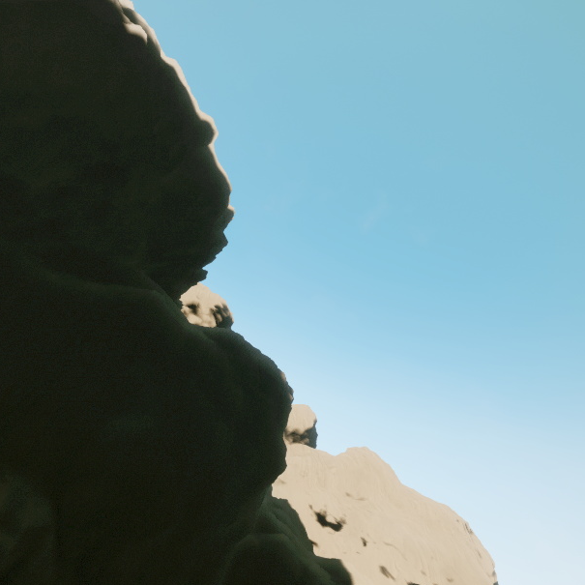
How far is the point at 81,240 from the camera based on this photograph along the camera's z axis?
2455 cm

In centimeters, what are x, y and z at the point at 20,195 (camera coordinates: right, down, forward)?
(-1915, -685, 2183)

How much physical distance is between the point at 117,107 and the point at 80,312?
50.2ft

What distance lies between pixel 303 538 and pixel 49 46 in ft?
165

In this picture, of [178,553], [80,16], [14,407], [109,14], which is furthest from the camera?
[109,14]

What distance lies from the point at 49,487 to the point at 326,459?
74.0 metres

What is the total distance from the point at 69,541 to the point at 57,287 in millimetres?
13899

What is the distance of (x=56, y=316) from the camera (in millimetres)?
19609

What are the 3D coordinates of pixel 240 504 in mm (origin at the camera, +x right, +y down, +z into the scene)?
(-3400, 13680, 20389)

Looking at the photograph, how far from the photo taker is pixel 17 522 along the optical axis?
1283 cm

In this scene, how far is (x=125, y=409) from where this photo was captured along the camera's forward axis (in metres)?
20.3

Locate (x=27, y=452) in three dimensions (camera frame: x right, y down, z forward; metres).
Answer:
(-12.95, 7.76, 15.42)

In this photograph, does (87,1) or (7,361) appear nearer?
(7,361)

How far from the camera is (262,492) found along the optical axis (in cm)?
2331

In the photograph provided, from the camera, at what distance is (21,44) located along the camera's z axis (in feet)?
61.1

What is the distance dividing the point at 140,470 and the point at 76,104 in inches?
950

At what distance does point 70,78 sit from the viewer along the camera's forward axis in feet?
67.6

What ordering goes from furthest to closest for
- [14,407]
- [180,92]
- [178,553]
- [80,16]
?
1. [180,92]
2. [80,16]
3. [178,553]
4. [14,407]

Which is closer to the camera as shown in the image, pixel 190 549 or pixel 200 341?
pixel 190 549

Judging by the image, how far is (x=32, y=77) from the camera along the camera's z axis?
19.7m

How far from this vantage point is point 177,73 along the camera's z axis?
1091 inches

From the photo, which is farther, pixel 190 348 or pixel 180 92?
pixel 180 92

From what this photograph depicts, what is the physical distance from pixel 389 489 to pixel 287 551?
52.0 meters
